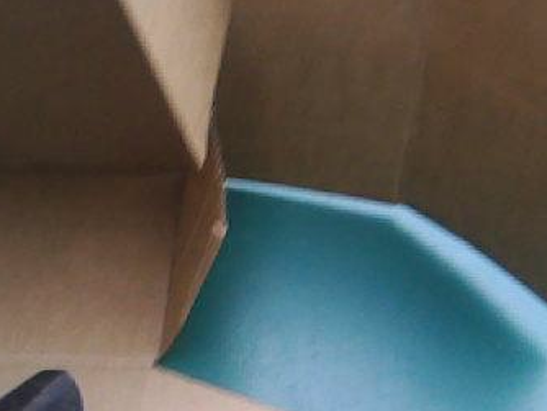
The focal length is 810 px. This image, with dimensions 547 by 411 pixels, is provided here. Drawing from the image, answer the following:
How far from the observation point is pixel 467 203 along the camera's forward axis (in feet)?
1.17

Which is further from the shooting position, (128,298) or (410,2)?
(128,298)

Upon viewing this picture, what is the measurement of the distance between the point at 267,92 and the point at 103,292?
0.11 meters

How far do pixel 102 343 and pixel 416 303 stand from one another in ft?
0.45

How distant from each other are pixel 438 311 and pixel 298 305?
2.46 inches

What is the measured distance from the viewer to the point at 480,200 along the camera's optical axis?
0.35 metres

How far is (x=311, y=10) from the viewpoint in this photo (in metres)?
0.30

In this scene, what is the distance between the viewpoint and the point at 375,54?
1.037 ft

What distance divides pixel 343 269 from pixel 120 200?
4.35 inches

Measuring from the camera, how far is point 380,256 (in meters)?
0.37

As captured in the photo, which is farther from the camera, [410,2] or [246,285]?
[246,285]

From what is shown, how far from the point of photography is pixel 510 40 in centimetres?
28.2

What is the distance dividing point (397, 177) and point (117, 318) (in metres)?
0.14

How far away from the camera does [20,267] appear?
1.205 feet

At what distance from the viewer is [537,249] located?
0.34 meters

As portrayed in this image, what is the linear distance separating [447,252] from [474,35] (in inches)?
4.69

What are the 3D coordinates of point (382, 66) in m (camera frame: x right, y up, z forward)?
(0.043, 0.055, 0.320)

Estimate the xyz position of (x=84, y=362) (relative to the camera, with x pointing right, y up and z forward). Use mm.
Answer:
(-78, -66, 342)

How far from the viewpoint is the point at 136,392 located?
1.101 ft

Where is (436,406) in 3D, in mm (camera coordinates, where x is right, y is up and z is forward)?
(68, -84, 333)
